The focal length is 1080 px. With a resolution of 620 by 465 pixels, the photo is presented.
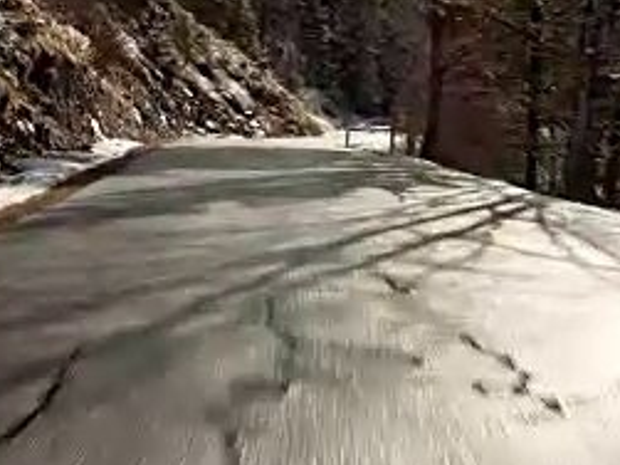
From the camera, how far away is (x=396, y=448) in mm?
4562

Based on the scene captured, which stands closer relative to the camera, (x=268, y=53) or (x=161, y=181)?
(x=161, y=181)

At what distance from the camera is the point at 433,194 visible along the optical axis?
15336 mm

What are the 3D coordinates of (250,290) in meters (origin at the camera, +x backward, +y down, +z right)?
(-7.90, 0.42, -0.43)

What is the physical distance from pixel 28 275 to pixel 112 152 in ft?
47.4

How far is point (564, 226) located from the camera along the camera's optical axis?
12.3 metres

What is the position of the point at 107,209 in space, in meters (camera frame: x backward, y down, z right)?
(-12.62, -0.28, -2.33)

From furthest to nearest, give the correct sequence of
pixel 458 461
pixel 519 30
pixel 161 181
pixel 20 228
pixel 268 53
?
1. pixel 268 53
2. pixel 519 30
3. pixel 161 181
4. pixel 20 228
5. pixel 458 461

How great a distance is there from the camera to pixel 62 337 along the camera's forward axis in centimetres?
644

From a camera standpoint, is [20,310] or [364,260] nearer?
[20,310]

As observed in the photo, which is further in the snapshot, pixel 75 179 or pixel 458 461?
pixel 75 179

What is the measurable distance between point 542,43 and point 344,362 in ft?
61.2

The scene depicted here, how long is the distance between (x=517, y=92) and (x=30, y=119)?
40.5 feet

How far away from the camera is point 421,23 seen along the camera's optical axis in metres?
31.8

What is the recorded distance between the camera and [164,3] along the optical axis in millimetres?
43610

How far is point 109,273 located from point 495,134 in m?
23.4

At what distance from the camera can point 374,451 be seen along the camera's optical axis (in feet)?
14.8

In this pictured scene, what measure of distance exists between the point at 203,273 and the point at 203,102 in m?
33.3

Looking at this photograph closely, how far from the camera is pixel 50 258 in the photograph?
9.20 m

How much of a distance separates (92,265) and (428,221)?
15.0 feet

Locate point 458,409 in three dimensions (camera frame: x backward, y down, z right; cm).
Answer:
(-519, 84, 71)

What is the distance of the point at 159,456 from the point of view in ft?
14.6

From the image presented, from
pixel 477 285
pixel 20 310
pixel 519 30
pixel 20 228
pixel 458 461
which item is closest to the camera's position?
pixel 458 461
